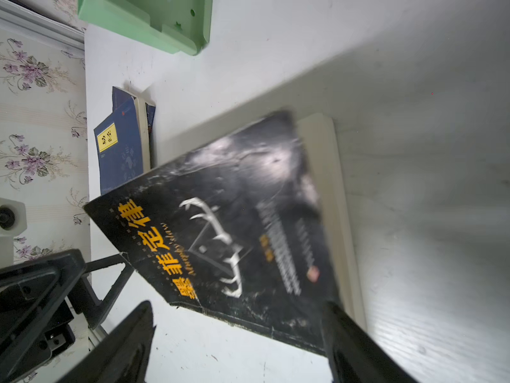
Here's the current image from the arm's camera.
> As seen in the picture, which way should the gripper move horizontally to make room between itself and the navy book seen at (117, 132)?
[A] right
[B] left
A
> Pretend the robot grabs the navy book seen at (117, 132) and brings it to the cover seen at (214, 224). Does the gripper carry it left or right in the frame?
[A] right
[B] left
A
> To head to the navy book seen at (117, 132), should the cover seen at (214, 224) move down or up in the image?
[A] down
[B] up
B
